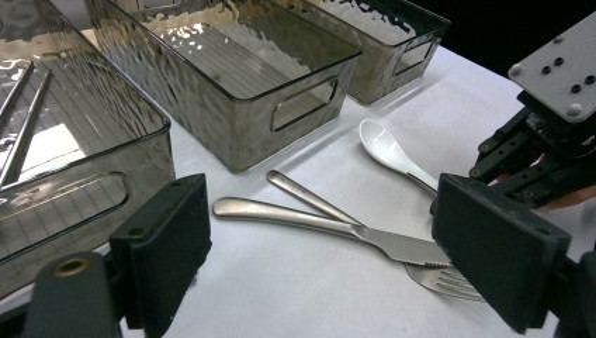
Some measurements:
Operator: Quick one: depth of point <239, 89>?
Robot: 34.2 centimetres.
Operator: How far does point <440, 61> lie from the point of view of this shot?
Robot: 49.5 centimetres.
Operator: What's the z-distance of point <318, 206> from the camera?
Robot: 25.1 centimetres.
